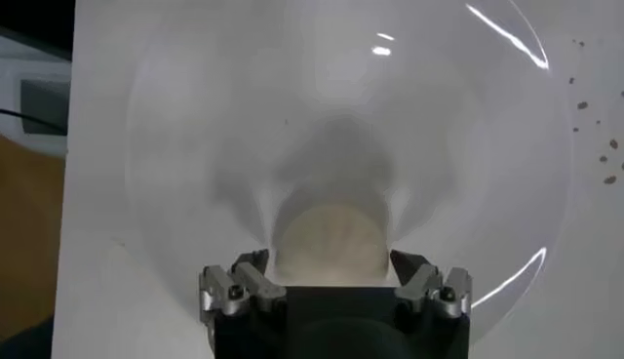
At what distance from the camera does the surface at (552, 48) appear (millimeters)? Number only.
261
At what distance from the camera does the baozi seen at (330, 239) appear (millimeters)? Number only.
234
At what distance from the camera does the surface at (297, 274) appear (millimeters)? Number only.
234
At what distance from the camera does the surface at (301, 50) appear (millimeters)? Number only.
244
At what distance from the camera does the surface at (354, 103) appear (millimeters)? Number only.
248
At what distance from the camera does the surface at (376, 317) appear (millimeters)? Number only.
145
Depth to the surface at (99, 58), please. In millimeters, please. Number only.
246
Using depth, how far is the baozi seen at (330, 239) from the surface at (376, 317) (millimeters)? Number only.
93
